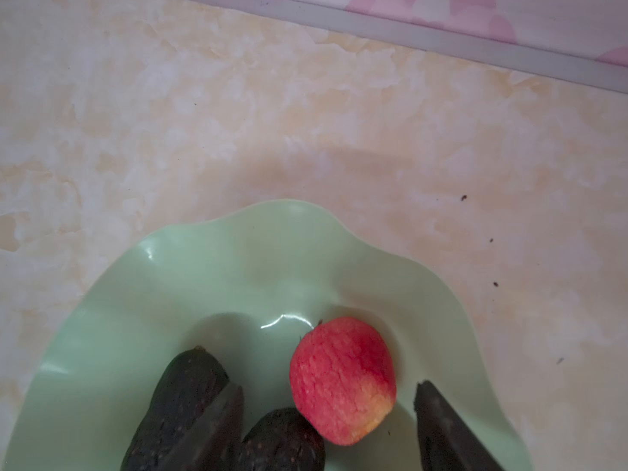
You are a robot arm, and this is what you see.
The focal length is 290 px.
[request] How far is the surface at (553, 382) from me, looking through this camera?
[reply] Its depth is about 16.1 centimetres.
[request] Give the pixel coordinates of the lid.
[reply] I can't tell, because I don't see any lid.
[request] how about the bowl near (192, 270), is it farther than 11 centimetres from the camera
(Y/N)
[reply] Y.
